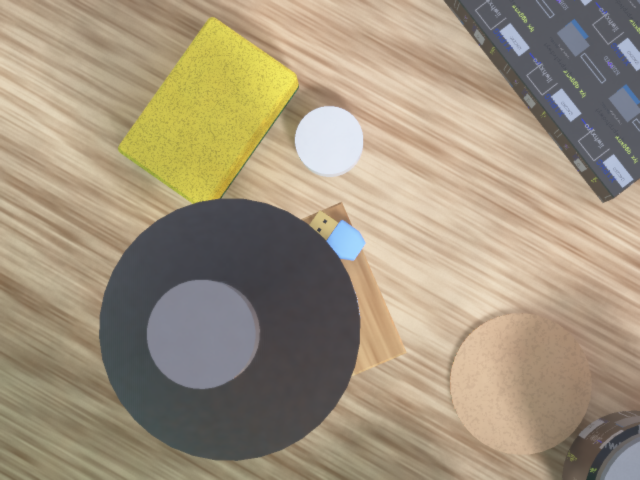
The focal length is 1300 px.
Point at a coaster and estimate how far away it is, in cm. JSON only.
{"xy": [520, 383], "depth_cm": 83.3}
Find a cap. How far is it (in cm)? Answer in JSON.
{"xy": [329, 141], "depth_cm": 82.9}
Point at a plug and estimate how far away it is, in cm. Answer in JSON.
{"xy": [339, 235], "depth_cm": 66.3}
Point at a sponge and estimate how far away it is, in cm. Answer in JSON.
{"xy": [210, 114], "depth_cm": 81.4}
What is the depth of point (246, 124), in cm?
81.3
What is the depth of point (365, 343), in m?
0.668
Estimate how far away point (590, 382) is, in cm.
83.2
